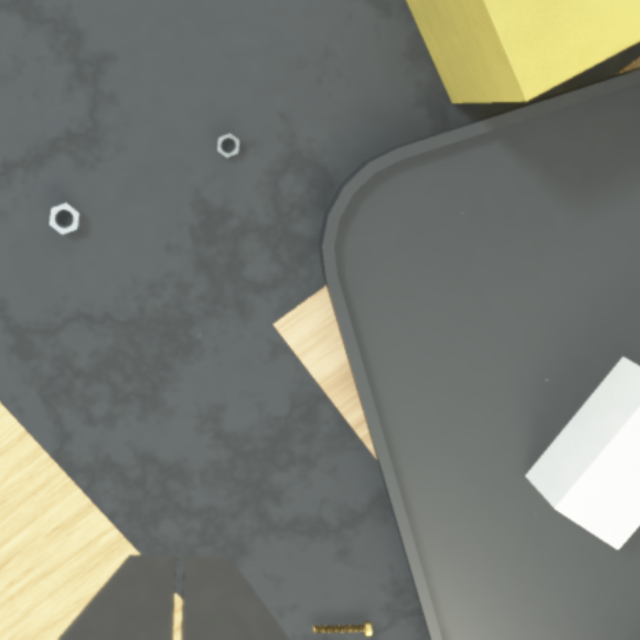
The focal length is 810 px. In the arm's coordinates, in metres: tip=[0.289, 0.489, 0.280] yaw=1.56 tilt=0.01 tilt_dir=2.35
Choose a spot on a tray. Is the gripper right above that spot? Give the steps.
Tray: at (536, 314)
Where the gripper would land: (189, 245)
Error right in the picture ≈ 0.168 m
Error up in the picture ≈ -0.026 m
Picture right, in the arm's axes = (cos(yaw), sin(yaw)) = (cos(1.56), sin(1.56)) = (0.011, 1.000)
Picture up, in the arm's axes = (-sin(yaw), cos(yaw)) = (-1.000, 0.011)
Move = error right · picture right + error up · picture up = 0.168 · (0.011, 1.000) + (-0.026) · (-1.000, 0.011) = (0.028, 0.168) m
New position = tip + move = (0.289, 0.489) + (0.028, 0.168) = (0.317, 0.657) m
Length of the move = √(0.028² + 0.168²) = 0.170 m
Lined up (within 0.02 m)? 0.170 ≥ 0.02, so no
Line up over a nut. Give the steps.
Nut: at (234, 150)
Where the gripper would land: (189, 245)
Error right in the picture ≈ 0.019 m
Error up in the picture ≈ 0.045 m
Picture right, in the arm's axes = (cos(yaw), sin(yaw)) = (cos(1.56), sin(1.56)) = (0.011, 1.000)
Picture up, in the arm's axes = (-sin(yaw), cos(yaw)) = (-1.000, 0.011)
Move = error right · picture right + error up · picture up = 0.019 · (0.011, 1.000) + 0.045 · (-1.000, 0.011) = (-0.045, 0.019) m
New position = tip + move = (0.289, 0.489) + (-0.045, 0.019) = (0.244, 0.508) m
Length of the move = √((-0.045)² + 0.019²) = 0.049 m
Already lined up (within 0.02 m)? 0.049 ≥ 0.02, so no
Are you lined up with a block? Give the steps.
Block: at (622, 452)
Where the gripper would land: (189, 245)
Error right in the picture ≈ 0.202 m
Error up in the picture ≈ -0.082 m
Picture right, in the arm's axes = (cos(yaw), sin(yaw)) = (cos(1.56), sin(1.56)) = (0.011, 1.000)
Picture up, in the arm's axes = (-sin(yaw), cos(yaw)) = (-1.000, 0.011)
Move = error right · picture right + error up · picture up = 0.202 · (0.011, 1.000) + (-0.082) · (-1.000, 0.011) = (0.084, 0.201) m
New position = tip + move = (0.289, 0.489) + (0.084, 0.201) = (0.373, 0.690) m
Length of the move = √(0.084² + 0.201²) = 0.218 m
Lined up (within 0.02 m)? 0.218 ≥ 0.02, so no
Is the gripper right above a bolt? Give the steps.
Bolt: at (346, 628)
Where the gripper would land: (189, 245)
Error right in the picture ≈ 0.091 m
Error up in the picture ≈ -0.202 m
Picture right, in the arm's axes = (cos(yaw), sin(yaw)) = (cos(1.56), sin(1.56)) = (0.011, 1.000)
Picture up, in the arm's axes = (-sin(yaw), cos(yaw)) = (-1.000, 0.011)
Move = error right · picture right + error up · picture up = 0.091 · (0.011, 1.000) + (-0.202) · (-1.000, 0.011) = (0.203, 0.089) m
New position = tip + move = (0.289, 0.489) + (0.203, 0.089) = (0.492, 0.578) m
Length of the move = √(0.203² + 0.089²) = 0.222 m
Lined up (within 0.02 m)? 0.222 ≥ 0.02, so no
